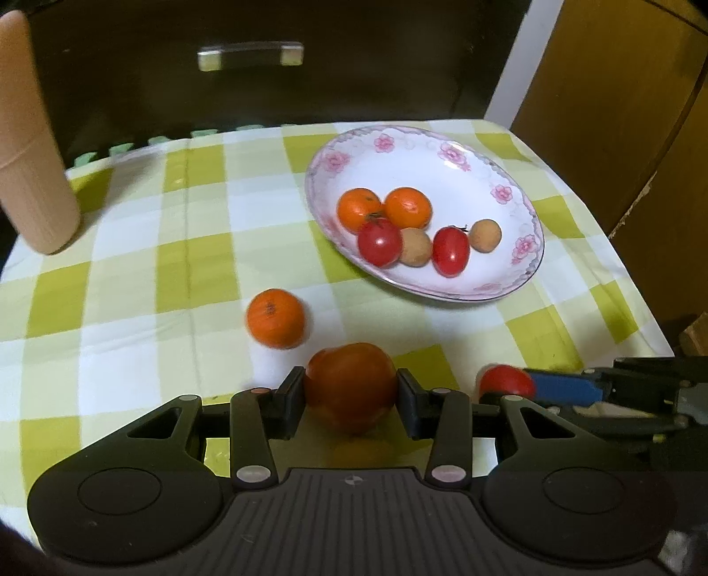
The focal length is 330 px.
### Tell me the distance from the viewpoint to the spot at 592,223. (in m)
0.290m

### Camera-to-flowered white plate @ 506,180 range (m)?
0.253m

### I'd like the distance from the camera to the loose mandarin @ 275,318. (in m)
0.163m

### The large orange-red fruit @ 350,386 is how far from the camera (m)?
0.123m

